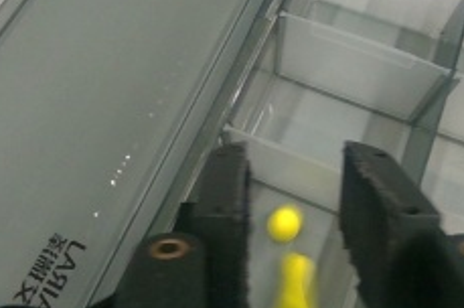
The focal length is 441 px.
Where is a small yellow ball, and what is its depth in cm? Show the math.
Position in the image: (284, 223)
Edges: (269, 215), (298, 230)
Span in the image = √((298 - 269)² + (230 - 215)²) = 33 px
Physical span ≈ 1.1 cm
Distance = focal length × physical span / span in the image = 441 × 1.1 / 33 = 14.7 cm
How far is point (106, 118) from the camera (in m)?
0.191
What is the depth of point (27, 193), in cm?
18.0
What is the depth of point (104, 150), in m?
0.185
